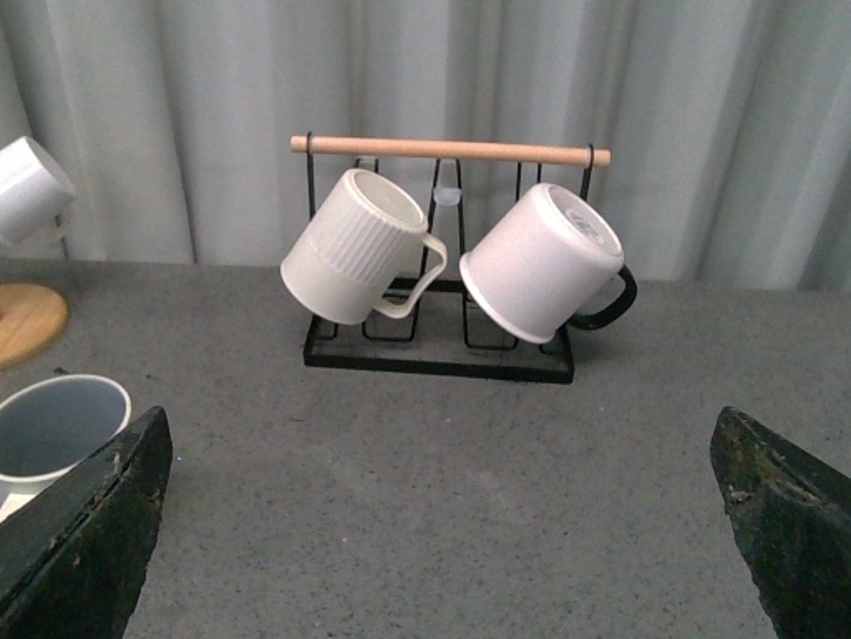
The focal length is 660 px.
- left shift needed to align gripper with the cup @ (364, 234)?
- yes
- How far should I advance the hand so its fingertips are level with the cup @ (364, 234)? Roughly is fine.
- 35 centimeters
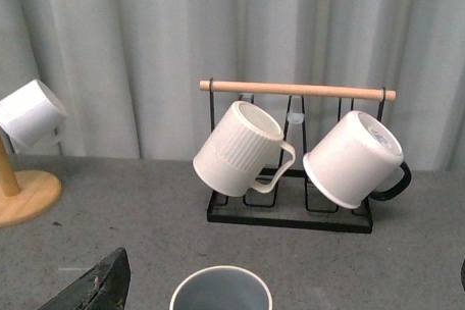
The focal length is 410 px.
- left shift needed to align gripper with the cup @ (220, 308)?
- yes
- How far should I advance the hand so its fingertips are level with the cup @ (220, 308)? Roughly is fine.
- 19 centimeters
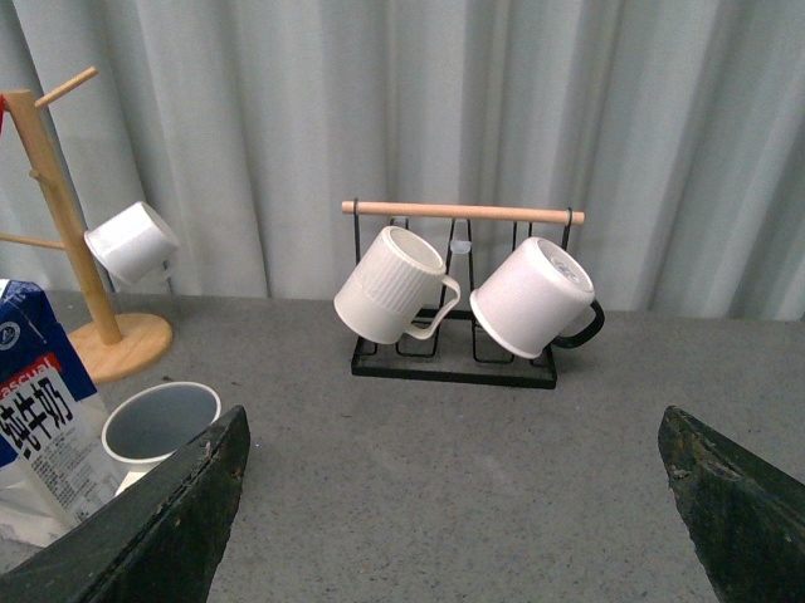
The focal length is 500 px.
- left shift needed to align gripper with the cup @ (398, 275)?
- yes
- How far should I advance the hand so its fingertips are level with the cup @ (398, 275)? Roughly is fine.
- 35 centimeters
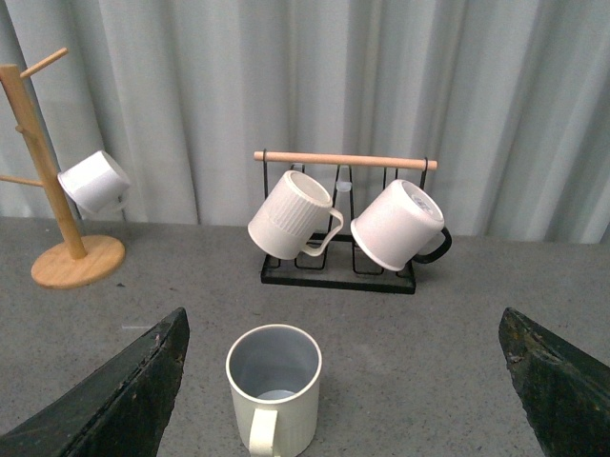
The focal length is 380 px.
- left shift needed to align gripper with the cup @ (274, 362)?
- yes
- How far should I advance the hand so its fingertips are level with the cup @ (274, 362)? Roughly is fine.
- 19 centimeters
